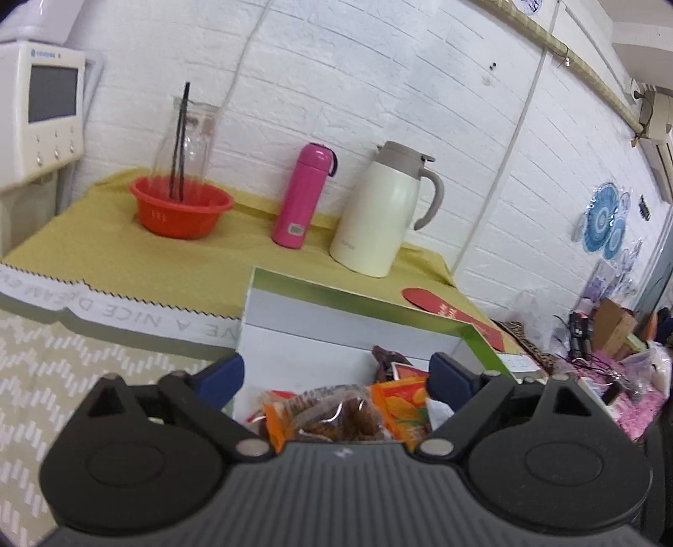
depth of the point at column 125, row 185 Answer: 47.0 cm
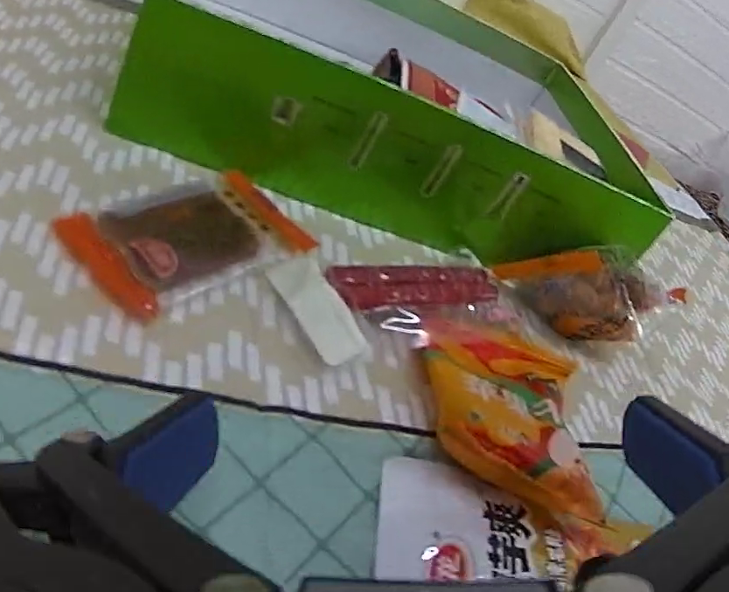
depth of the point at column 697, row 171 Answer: 106.1 cm
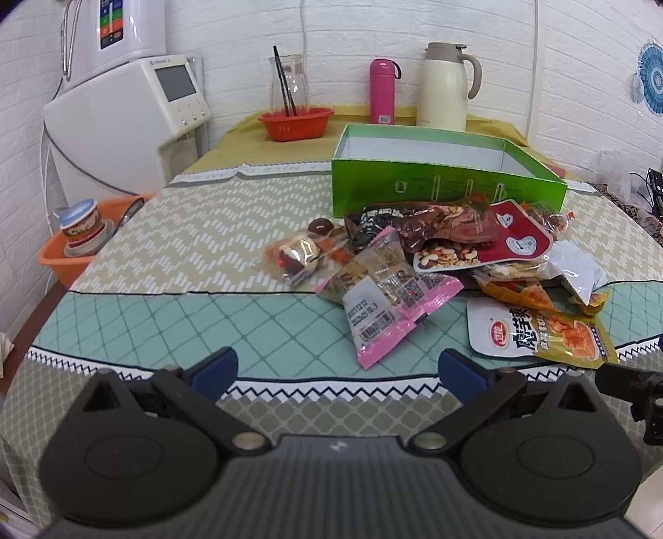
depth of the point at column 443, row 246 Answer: 23.8 cm
